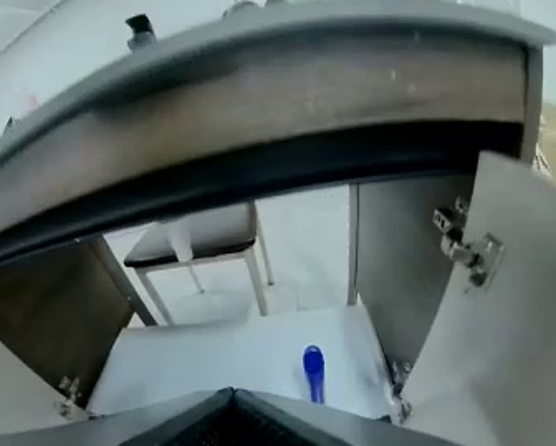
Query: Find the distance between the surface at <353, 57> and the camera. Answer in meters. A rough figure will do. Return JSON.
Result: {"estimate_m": 0.12}
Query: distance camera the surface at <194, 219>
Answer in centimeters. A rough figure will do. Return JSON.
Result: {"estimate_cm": 77}
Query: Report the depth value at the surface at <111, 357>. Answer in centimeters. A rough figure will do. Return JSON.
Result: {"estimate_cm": 52}
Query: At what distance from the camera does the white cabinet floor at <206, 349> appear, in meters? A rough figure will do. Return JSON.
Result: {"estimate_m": 0.53}
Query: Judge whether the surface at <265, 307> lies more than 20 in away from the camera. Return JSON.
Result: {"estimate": true}
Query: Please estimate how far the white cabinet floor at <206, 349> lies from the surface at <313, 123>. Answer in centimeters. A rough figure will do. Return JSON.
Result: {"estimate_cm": 56}
